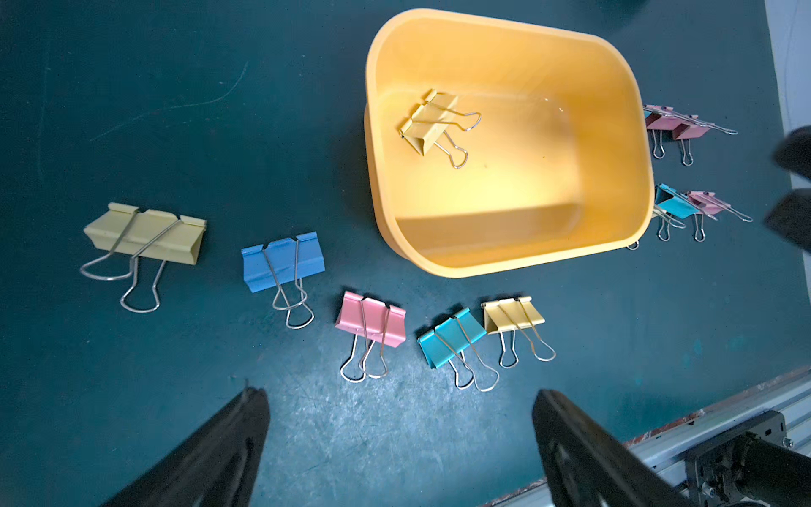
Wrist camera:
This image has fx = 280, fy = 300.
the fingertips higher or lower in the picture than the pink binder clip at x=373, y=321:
lower
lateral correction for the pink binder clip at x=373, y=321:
left
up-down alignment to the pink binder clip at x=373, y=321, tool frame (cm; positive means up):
-5.4
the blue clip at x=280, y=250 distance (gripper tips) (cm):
14.2
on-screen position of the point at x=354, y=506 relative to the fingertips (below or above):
below
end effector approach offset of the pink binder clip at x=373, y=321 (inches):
4.0
